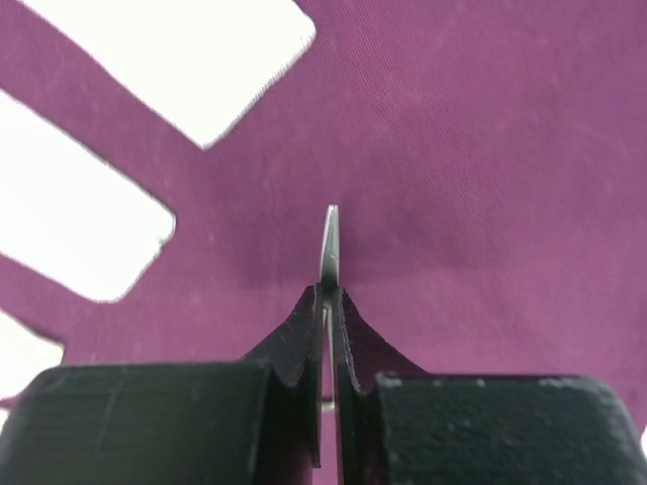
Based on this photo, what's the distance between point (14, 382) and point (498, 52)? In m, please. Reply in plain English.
Roughly 0.229 m in a straight line.
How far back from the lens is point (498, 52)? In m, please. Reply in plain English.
0.122 m or so.
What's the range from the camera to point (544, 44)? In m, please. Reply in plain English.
That's 0.123 m.
